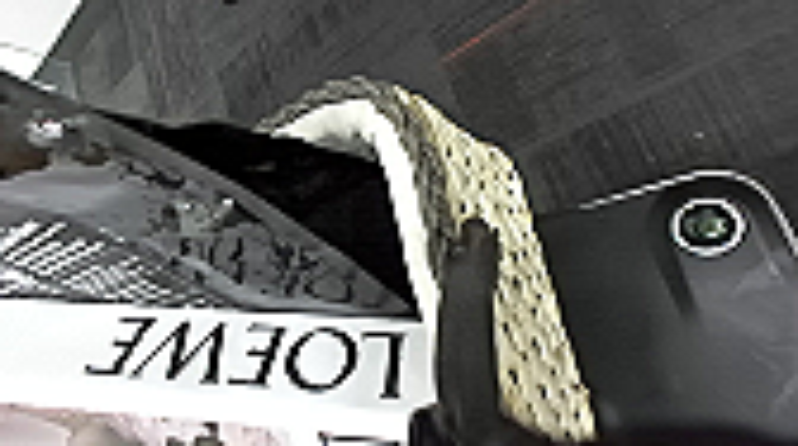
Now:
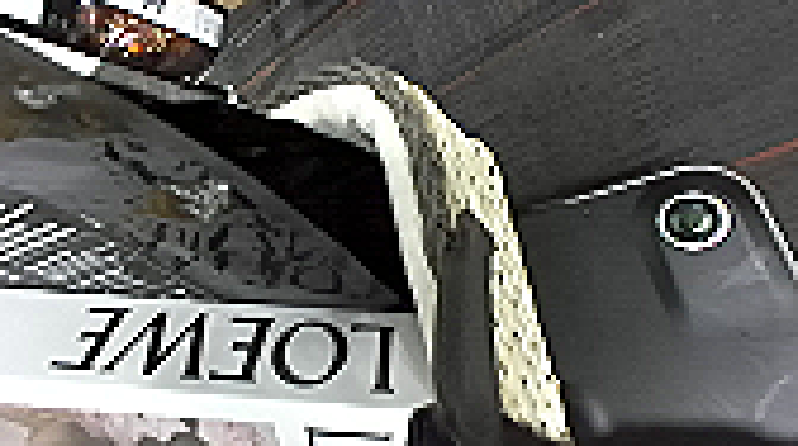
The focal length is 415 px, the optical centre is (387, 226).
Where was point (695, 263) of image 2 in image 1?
[709, 267]
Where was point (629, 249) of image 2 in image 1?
[643, 253]
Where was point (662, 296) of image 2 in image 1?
[677, 300]
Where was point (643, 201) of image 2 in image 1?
[658, 206]
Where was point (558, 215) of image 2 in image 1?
[573, 220]
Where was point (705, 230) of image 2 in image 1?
[719, 234]
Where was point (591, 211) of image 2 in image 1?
[606, 216]
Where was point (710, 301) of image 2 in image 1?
[724, 305]
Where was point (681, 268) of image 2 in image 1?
[695, 272]
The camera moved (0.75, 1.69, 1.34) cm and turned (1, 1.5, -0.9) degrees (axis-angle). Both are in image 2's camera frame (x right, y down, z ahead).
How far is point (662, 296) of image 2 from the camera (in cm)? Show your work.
Match in image 1: (677, 300)
Lens distortion: small
With the camera's turn undone = (677, 300) rotated by (-1, -1.5, 0.9) degrees = (661, 311)
Disparity in y = 311 - 296 = 15 px
Pixels from centre = 311 - 226 = 85 px
Depth = (focal length · move down - pixels from centre · move ahead) / disparity = (415 · 1.69 - 85 · 1.34) / 15 = (701.35 - 113.9) / 15 = 587.45 / 15 = 39.2 cm
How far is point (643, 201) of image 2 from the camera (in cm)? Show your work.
Match in image 1: (658, 206)
Lens distortion: small
With the camera's turn undone = (658, 206) rotated by (-1, -1.5, 0.9) degrees = (643, 218)
Disparity in y = 218 - 201 = 17 px
Pixels from centre = 218 - 226 = -8 px
Depth = (focal length · move down - pixels from centre · move ahead) / disparity = (415 · 1.69 - (-8) · 1.34) / 17 = (701.35 - (-10.72)) / 17 = 712.07 / 17 = 41.9 cm
